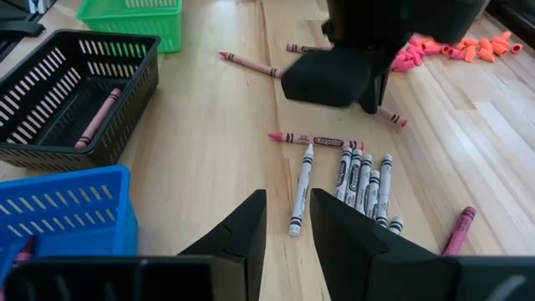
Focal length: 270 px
> Give the distance from the end effector fingertips to the magenta crayon @ <457, 237>.
roughly 0.174m
> Estimate the vertical offset, in the gripper's own frame, from the end-effector axis to the black basket @ <84, 63>.
0.043m up
> Measured only along the gripper's pointing direction, how far away from the fingertips is the black basket @ <84, 63>?
roughly 0.219m
> Which side would I find the black basket @ <84, 63> on relative to my fingers, left or right?
left
